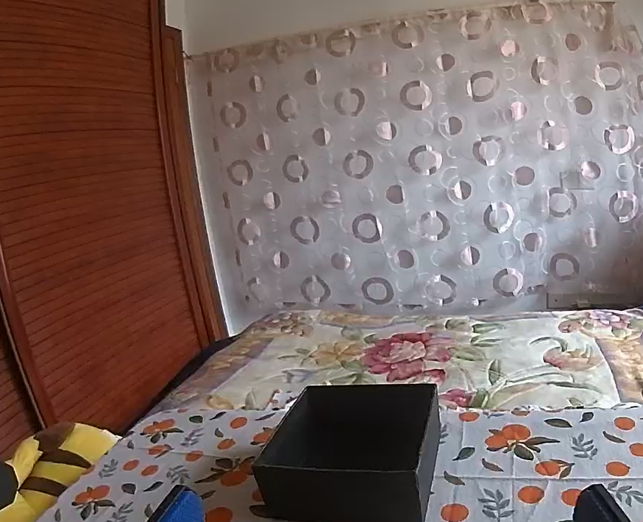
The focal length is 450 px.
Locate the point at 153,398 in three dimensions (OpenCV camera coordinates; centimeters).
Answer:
(-50.8, 37.9, 123.5)

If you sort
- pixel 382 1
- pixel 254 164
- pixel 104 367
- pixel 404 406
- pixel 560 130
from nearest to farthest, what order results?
pixel 404 406 < pixel 104 367 < pixel 560 130 < pixel 382 1 < pixel 254 164

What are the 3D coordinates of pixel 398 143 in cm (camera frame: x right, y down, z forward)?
(35.1, -57.7, 213.1)

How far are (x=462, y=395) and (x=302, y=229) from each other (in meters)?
1.54

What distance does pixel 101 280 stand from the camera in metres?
1.12

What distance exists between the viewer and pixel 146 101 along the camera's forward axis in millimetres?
1335

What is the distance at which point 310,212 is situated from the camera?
2341 millimetres

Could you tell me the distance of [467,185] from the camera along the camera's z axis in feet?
6.78

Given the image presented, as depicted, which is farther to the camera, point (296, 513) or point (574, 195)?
point (574, 195)

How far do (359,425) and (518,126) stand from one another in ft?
6.31

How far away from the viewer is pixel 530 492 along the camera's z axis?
0.29 metres

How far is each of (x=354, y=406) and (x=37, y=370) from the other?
2.724 feet

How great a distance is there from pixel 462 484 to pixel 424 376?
2.637ft

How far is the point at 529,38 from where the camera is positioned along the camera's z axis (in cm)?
181.6

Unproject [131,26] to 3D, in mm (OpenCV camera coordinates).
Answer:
(-627, -788, 1238)

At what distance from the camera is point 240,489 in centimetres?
37.0

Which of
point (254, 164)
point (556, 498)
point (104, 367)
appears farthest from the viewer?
point (254, 164)

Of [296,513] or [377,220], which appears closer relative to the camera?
[296,513]

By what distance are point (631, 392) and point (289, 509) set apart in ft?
2.90

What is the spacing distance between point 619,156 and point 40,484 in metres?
2.34

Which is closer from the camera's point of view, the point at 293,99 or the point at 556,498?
the point at 556,498

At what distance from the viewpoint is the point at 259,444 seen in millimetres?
441

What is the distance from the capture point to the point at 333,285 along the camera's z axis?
2377 mm
